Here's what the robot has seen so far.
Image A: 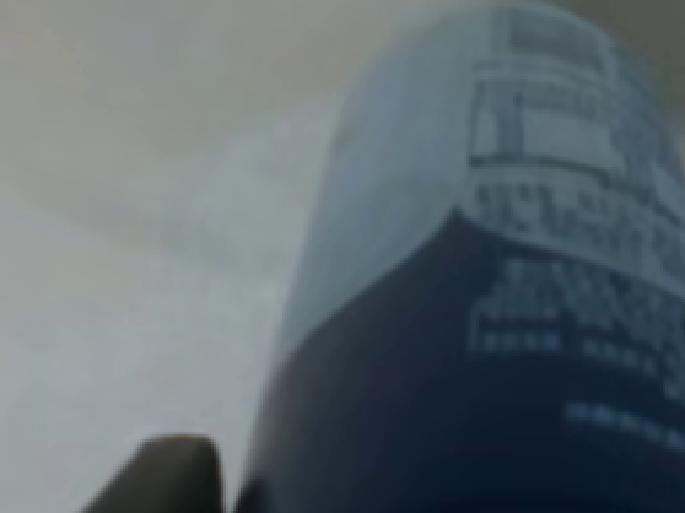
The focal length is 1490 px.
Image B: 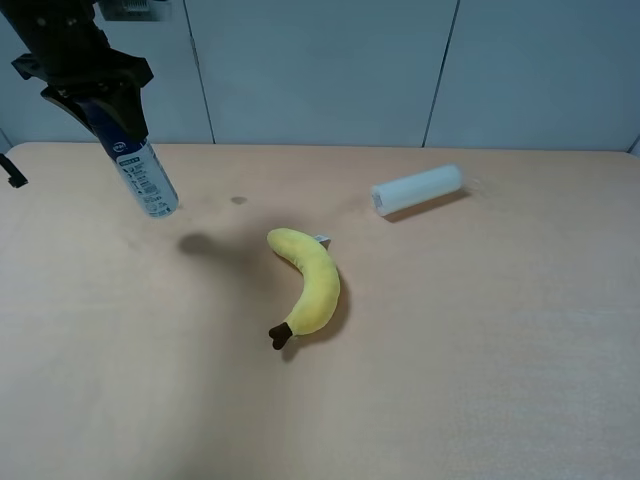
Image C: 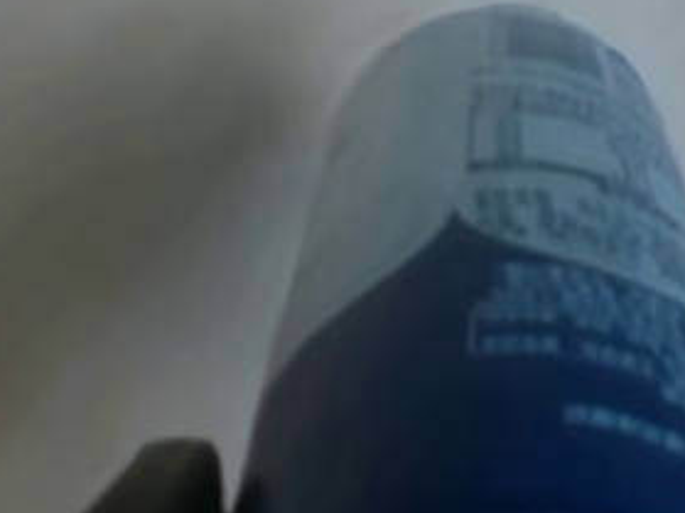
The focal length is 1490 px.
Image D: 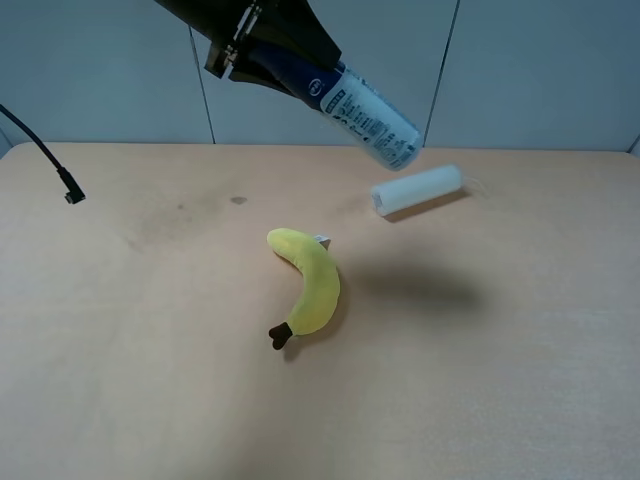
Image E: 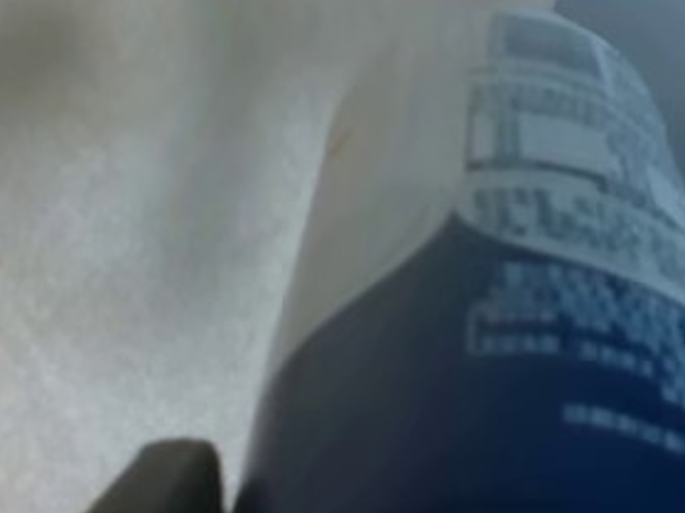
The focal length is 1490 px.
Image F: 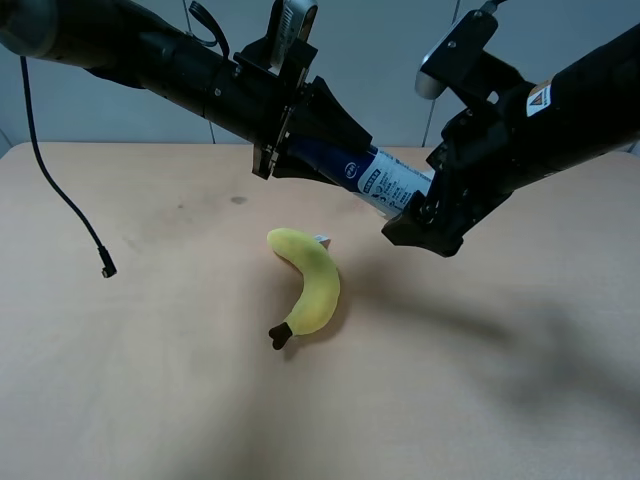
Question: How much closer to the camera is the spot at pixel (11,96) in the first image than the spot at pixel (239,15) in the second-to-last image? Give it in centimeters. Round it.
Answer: 15

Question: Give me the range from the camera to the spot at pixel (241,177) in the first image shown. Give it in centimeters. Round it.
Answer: 31

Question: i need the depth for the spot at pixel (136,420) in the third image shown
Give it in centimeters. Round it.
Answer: 41

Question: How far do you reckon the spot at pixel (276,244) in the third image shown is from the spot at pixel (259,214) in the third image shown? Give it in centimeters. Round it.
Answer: 1

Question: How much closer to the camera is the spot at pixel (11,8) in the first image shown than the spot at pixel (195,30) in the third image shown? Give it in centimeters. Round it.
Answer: 14

